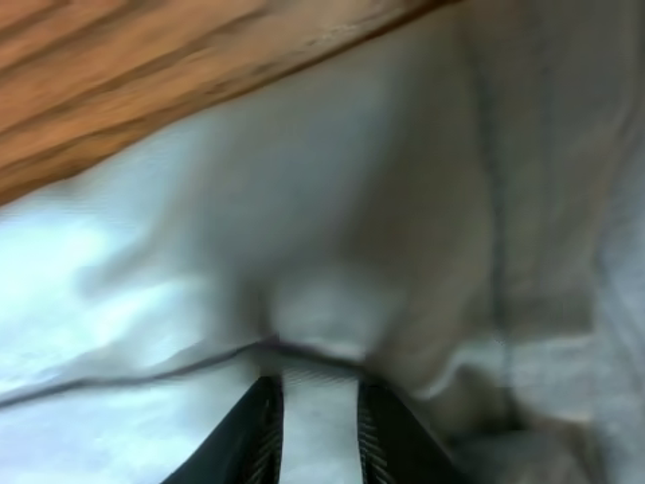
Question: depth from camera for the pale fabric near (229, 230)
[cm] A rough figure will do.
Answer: 9

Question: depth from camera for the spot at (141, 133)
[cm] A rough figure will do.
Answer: 9

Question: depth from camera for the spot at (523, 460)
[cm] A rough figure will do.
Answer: 10

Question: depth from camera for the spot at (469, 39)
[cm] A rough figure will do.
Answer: 7

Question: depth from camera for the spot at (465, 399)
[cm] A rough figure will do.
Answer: 10

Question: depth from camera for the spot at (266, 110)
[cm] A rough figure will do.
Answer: 8

